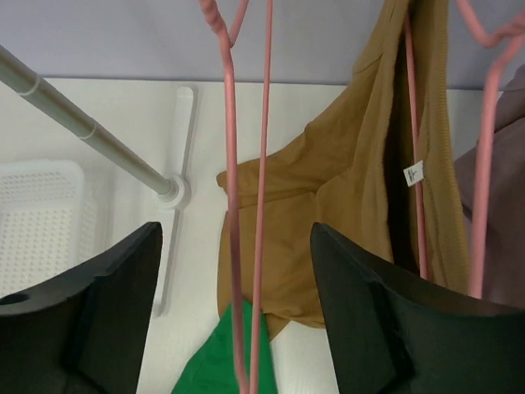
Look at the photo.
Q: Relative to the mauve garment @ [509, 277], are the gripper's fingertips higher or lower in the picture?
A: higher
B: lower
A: A
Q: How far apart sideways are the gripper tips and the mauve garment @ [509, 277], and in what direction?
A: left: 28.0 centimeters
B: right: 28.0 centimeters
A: B
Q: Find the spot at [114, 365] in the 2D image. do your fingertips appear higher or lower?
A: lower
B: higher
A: B
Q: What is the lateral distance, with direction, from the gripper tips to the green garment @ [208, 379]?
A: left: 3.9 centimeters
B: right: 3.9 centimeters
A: A
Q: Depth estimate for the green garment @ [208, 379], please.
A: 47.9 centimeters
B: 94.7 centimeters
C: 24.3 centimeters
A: A
